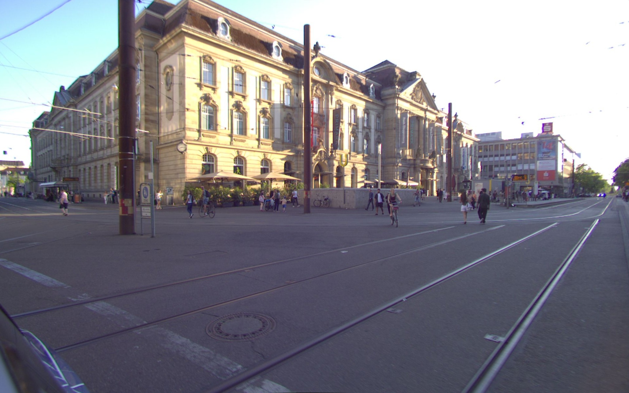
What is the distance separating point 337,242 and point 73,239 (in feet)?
27.5

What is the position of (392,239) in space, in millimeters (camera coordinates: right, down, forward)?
(2738, 1437, 10840)

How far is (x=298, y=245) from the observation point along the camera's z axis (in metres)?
9.46

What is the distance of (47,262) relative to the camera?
7.03 meters

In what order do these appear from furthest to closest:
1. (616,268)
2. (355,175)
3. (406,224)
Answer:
(355,175) → (406,224) → (616,268)

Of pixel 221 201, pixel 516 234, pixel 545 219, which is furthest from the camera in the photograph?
pixel 221 201

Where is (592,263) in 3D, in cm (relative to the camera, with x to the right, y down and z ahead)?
(622, 146, 718)

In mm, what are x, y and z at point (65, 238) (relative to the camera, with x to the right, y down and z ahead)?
(-8490, 1445, 11351)

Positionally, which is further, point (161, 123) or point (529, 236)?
point (161, 123)

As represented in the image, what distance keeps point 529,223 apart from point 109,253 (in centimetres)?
1899

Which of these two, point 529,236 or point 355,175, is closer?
point 529,236

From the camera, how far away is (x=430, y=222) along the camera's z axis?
56.7ft

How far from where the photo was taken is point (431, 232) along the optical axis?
42.7 feet

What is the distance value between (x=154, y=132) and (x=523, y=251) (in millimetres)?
36829

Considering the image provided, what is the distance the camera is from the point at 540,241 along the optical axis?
10.5 m

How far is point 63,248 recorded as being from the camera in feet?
28.9

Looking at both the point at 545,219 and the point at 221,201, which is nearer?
the point at 545,219

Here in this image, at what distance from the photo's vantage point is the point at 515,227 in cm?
1521

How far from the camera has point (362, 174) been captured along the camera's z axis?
180 feet

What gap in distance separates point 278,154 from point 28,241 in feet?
104

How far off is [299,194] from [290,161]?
1179 cm

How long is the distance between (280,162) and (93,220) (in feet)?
83.3

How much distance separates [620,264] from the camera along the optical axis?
6999mm
